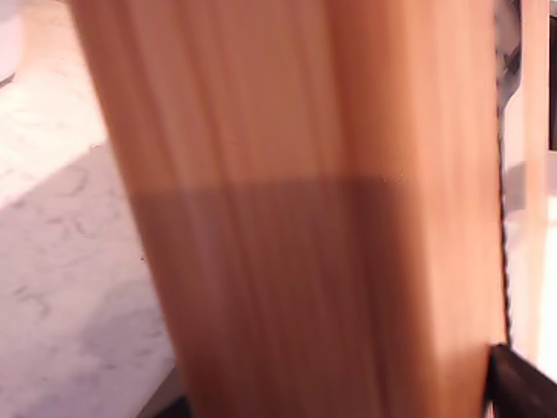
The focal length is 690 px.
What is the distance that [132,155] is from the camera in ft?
0.234

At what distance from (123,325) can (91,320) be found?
1.1cm

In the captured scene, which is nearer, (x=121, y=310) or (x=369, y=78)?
(x=369, y=78)

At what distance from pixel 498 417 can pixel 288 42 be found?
0.269 ft

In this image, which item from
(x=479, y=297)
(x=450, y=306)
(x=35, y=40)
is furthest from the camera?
(x=35, y=40)

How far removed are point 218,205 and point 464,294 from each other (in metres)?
0.041

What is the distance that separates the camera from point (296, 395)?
0.082 metres

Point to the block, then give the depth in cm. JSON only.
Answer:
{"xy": [306, 149], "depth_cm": 6.8}

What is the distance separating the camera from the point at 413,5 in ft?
0.214

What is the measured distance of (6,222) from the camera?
0.301 meters

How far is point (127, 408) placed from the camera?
22.8 cm

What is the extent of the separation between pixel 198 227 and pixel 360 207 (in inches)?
0.68

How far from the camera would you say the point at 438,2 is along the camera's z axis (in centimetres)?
7.3

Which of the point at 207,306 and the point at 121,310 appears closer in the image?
the point at 207,306

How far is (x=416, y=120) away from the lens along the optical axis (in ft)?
0.225

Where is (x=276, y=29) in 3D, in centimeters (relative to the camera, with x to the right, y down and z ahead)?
(0.0, -1.6, 6.4)

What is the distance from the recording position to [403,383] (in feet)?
0.258

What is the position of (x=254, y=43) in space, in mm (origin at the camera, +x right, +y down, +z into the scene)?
(-2, -15, 64)
